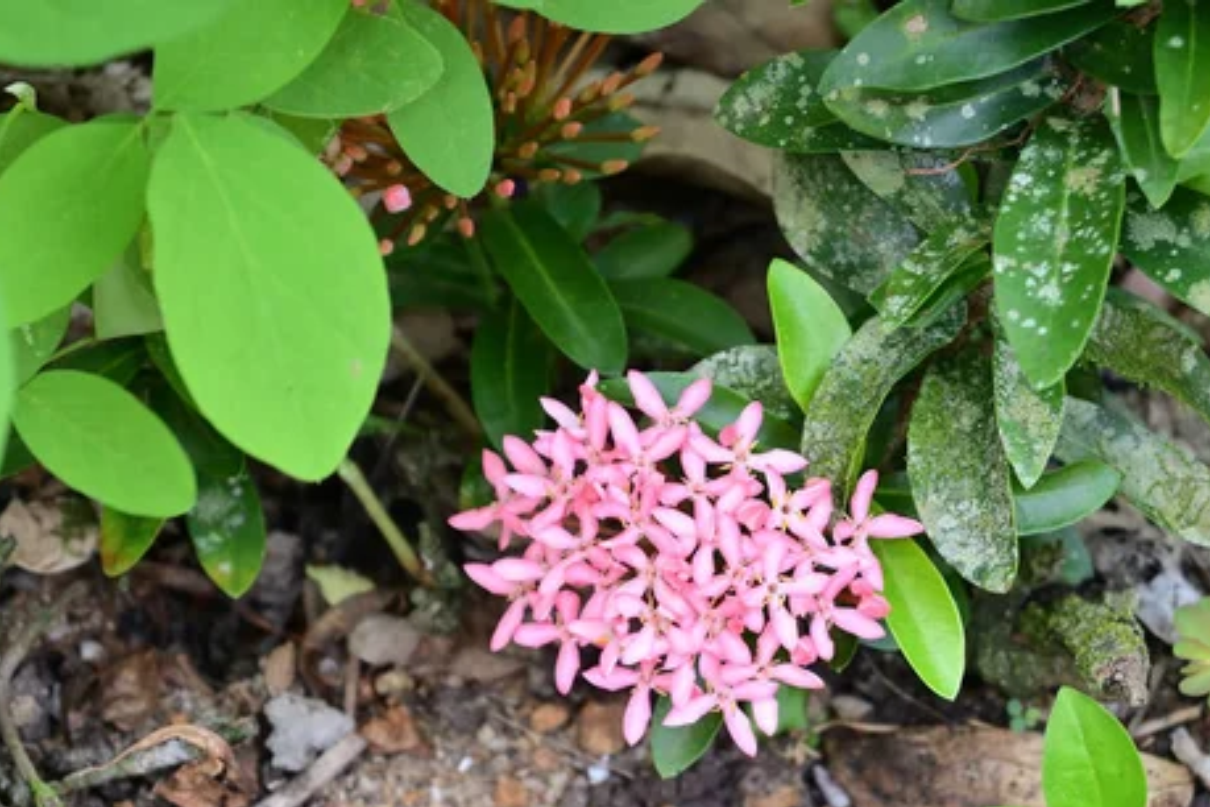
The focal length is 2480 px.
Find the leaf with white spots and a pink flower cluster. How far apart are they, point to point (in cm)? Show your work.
Leaf with white spots: at (1058, 243), depth ≈ 45.8 cm
Pink flower cluster: at (678, 557), depth ≈ 44.3 cm
Difference in the image plane ≈ 9.1 cm
Depth difference = 45.8 − 44.3 = 1.5 cm
Total distance = √(difference in the image plane² + depth difference²) = √(9.1² + 1.5²) = 9.2 cm
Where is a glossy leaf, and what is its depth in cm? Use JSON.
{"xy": [264, 294], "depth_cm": 36.6}
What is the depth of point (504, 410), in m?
0.539
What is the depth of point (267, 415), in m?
0.362
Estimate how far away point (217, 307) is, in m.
0.364
